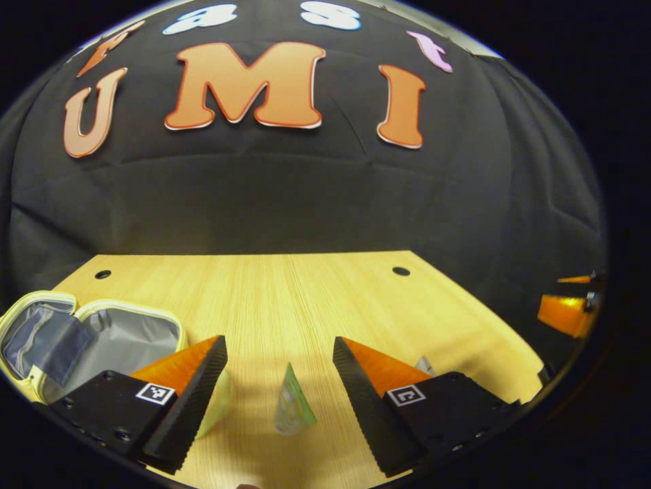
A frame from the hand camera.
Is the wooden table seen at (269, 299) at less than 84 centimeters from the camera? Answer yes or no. yes
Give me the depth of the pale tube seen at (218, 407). The pale tube seen at (218, 407) sits about 17.4 centimeters away.
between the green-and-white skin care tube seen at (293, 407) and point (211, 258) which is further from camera Point (211, 258), I'd say.
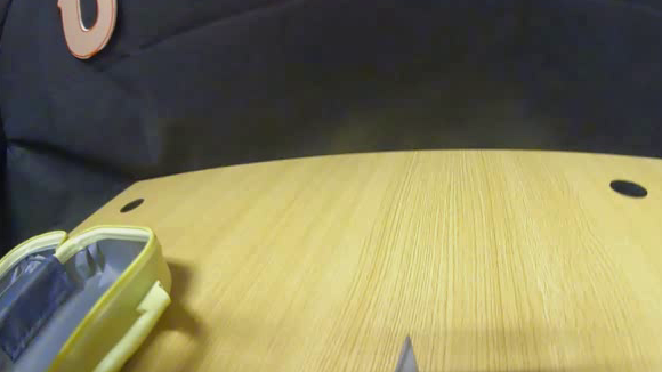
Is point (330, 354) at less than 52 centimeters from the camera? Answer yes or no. yes
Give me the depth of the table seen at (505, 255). The table seen at (505, 255) sits about 32.0 centimeters away.
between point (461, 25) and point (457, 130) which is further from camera Point (457, 130), I'd say.
